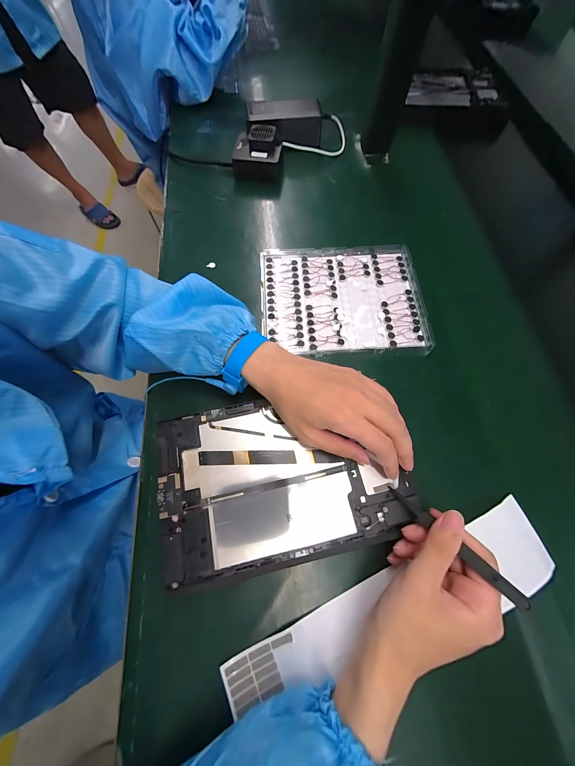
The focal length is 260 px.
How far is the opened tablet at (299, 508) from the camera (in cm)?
25.5
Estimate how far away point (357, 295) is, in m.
0.345
